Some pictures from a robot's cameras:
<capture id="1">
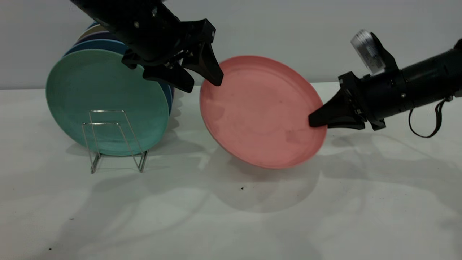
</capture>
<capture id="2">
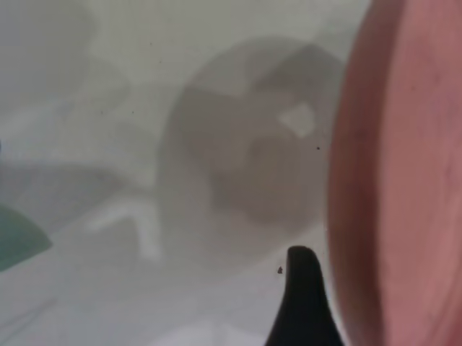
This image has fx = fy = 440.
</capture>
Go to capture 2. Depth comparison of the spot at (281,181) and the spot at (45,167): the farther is the spot at (281,181).
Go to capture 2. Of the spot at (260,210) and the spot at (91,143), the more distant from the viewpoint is the spot at (260,210).
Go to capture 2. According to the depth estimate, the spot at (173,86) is 274 mm from the camera.
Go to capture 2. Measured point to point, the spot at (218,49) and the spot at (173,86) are 41 mm apart.
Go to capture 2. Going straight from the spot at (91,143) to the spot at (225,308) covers 130 mm.
